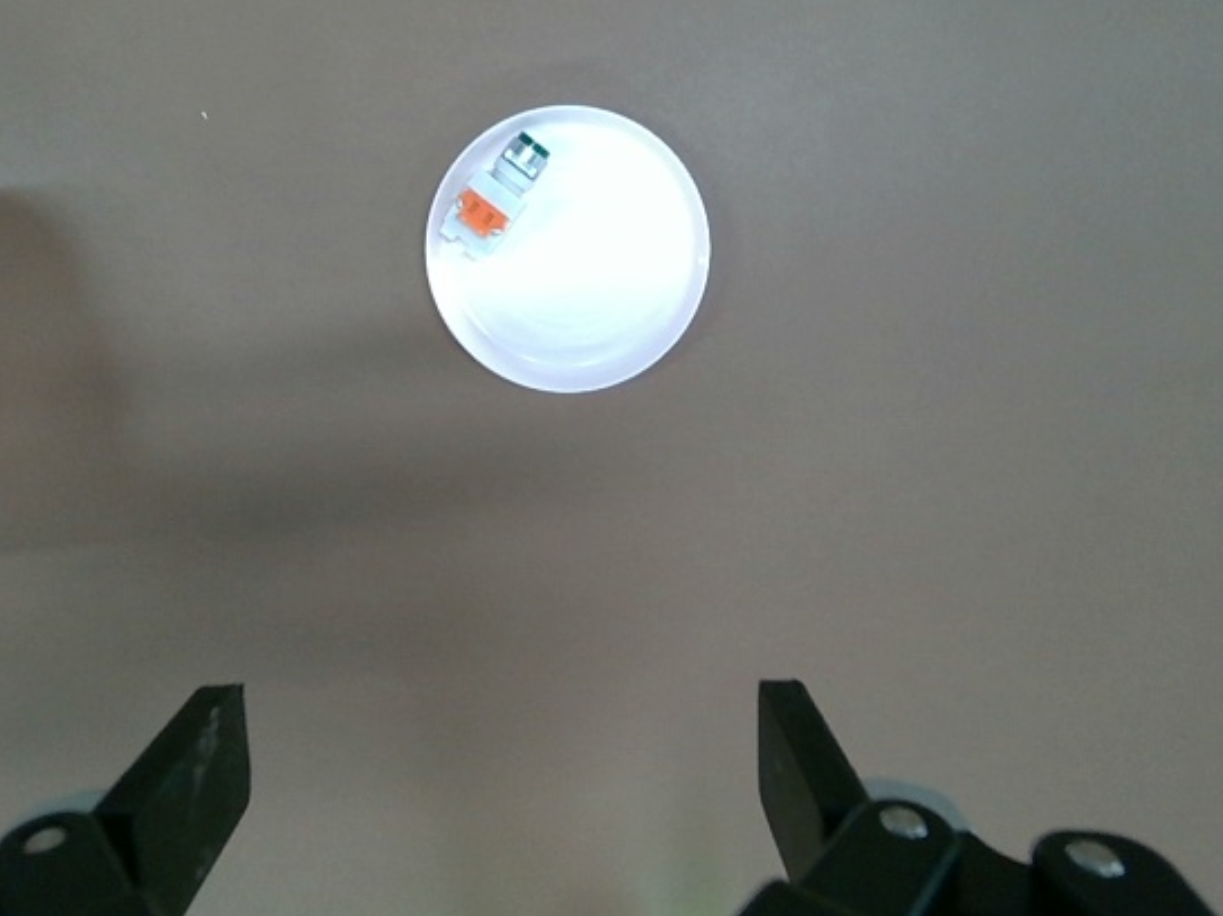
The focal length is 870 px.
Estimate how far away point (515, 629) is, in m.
0.63
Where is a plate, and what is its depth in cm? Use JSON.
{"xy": [591, 284], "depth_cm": 58.1}
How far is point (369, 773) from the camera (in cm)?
66.1
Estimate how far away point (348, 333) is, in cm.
59.7
